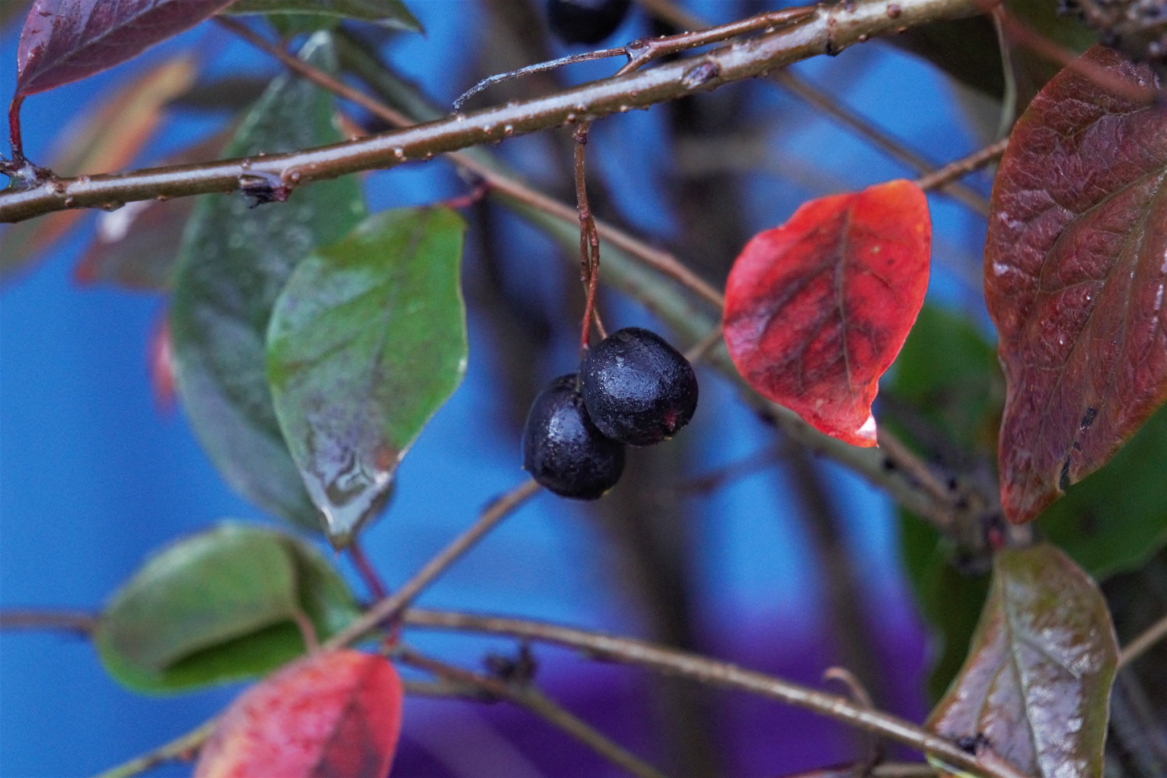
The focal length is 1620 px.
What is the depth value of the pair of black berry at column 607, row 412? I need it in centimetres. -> Its depth is about 10.4 centimetres.
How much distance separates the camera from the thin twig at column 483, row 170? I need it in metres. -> Somewhere near 0.126 metres.
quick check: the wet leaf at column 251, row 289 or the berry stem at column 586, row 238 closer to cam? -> It looks like the berry stem is nearer.
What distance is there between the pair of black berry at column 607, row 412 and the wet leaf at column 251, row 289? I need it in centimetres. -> About 5.2 centimetres, straight-line.
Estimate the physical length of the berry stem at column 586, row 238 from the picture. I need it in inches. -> It's about 0.6 inches long.
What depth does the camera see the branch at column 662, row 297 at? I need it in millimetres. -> Roughly 150 millimetres.
